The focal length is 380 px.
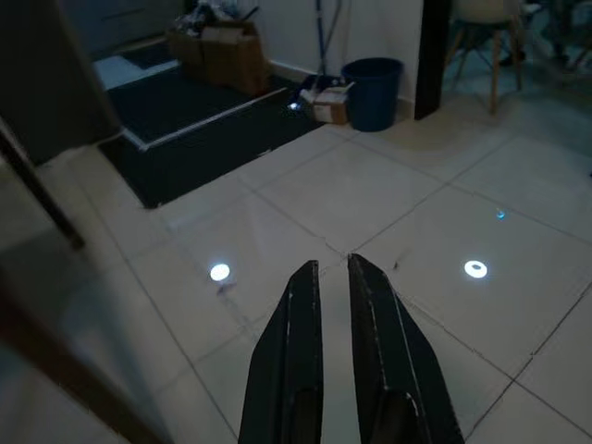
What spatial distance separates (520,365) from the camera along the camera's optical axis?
0.862m

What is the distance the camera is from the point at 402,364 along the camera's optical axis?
0.233 feet

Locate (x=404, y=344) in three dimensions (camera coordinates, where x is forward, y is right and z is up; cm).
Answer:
(7.6, 2.1, -2.5)

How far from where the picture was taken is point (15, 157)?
114.4 cm

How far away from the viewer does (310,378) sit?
2.70 inches

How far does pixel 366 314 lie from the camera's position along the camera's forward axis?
8.4 cm

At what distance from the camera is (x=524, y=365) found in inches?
33.88

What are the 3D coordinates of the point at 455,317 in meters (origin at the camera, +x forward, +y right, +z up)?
(0.968, 0.397, -0.250)

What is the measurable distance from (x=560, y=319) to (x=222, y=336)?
33.60 inches

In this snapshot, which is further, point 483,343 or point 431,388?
point 483,343

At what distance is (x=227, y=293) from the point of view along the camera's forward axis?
1.113 meters

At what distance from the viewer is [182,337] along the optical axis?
1020mm

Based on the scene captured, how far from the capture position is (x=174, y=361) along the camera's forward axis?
3.173 ft

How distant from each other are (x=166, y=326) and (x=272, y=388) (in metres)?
1.086

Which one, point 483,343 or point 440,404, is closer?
point 440,404

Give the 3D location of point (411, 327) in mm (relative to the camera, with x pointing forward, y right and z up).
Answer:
(81, 24, -23)

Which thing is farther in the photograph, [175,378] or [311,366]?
[175,378]

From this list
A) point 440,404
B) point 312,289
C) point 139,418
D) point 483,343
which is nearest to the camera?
point 440,404

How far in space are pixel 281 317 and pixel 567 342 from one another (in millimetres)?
1059

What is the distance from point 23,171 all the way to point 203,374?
0.847 metres

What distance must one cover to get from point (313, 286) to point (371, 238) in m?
1.147

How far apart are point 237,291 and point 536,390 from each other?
77.2 centimetres

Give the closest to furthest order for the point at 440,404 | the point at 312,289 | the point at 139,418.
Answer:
1. the point at 440,404
2. the point at 312,289
3. the point at 139,418
